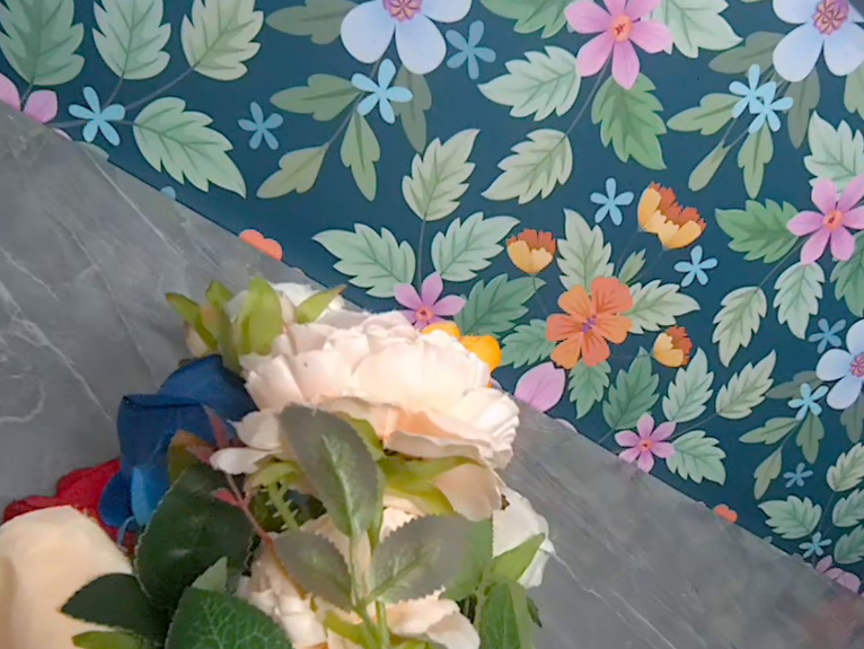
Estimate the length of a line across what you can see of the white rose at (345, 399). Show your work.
Physical span ≈ 7.2 cm
Edges: (245, 381), (515, 431)
Span in pixels = √((515 − 245)² + (431 − 381)²) = 275 px
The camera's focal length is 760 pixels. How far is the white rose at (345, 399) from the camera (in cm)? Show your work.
Distance from the camera = focal length × physical span ÷ span in pixels = 760 × 7.2 ÷ 275 = 19.9 cm
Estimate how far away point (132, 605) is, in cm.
20.5
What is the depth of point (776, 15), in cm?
53.1
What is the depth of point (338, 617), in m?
0.200
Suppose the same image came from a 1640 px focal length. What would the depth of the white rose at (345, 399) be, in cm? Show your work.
Distance from the camera = focal length × physical span ÷ span in pixels = 1640 × 7.2 ÷ 275 = 42.9 cm
